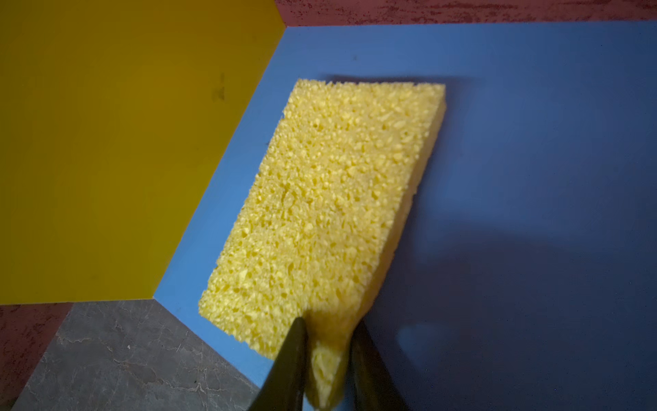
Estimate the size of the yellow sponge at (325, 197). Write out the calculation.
Physical span ~ 12.2 cm
Opposite edges: (267, 356), (368, 83)
Span in the image = sqrt((368 - 267)**2 + (356 - 83)**2) = 291 px
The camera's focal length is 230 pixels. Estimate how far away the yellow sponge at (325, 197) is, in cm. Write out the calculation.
Distance = focal length * physical span / span in the image = 230 * 12.2 / 291 = 9.6 cm
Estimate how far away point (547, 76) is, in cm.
10.6
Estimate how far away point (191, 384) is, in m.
0.268
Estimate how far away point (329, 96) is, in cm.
12.0
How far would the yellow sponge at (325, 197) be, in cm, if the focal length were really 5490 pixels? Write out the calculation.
Distance = focal length * physical span / span in the image = 5490 * 12.2 / 291 = 230.2 cm
